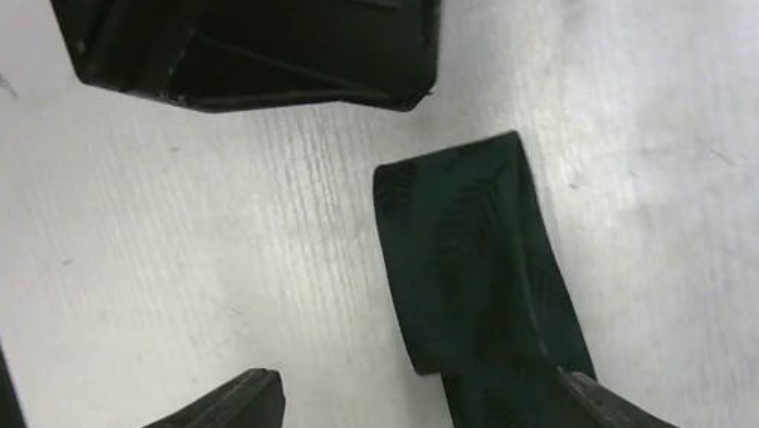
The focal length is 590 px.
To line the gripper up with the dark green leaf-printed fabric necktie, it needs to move 0.027 m to the right.
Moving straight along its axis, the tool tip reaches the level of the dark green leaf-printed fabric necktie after 0.054 m.
